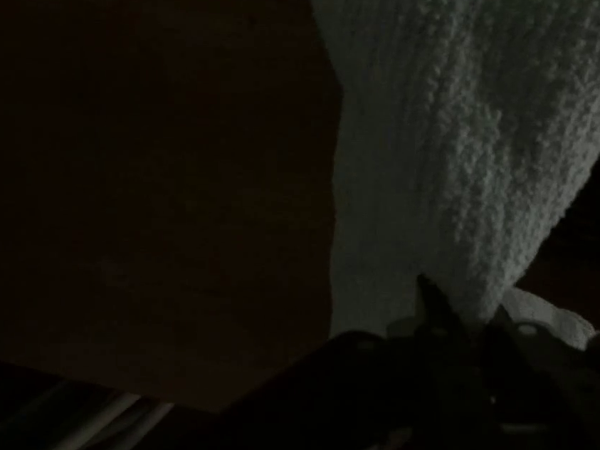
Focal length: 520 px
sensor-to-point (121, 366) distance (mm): 564
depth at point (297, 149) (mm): 390
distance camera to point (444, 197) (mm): 136
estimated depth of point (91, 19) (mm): 404
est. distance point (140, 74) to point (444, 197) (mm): 332
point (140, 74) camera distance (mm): 409
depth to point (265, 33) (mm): 361
